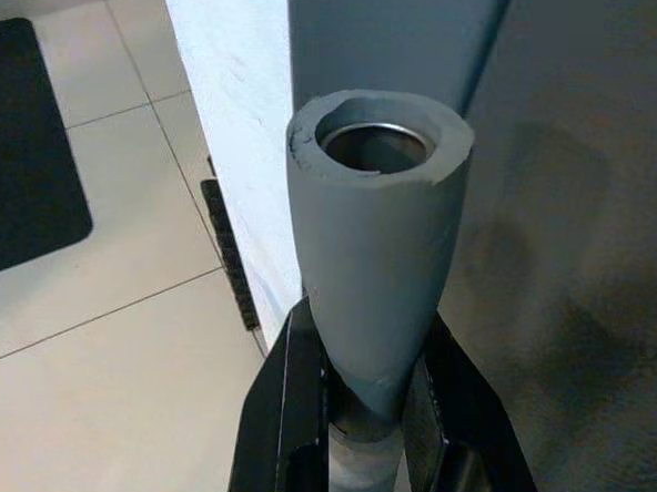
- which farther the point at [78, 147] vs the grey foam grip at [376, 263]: the point at [78, 147]
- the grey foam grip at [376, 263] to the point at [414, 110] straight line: 0.024 metres
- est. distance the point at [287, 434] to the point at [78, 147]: 1.202 metres
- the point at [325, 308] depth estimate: 0.066 metres
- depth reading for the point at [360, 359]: 0.070 metres
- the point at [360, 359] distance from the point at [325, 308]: 0.011 metres
